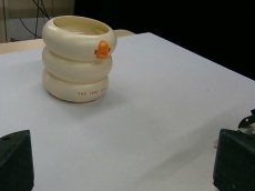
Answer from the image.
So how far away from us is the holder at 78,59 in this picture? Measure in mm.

roughly 310 mm

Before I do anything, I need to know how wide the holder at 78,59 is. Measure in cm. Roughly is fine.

roughly 10 cm

